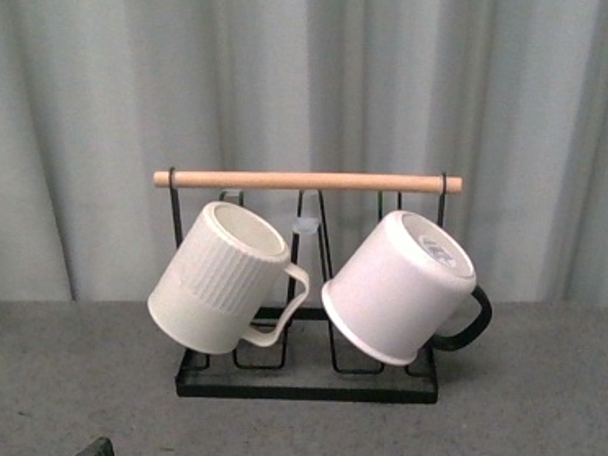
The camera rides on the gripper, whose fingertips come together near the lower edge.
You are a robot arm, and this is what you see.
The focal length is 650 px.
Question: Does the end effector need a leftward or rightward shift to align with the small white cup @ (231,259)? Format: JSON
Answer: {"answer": "left"}

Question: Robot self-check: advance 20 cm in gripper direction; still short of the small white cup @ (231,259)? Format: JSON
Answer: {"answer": true}

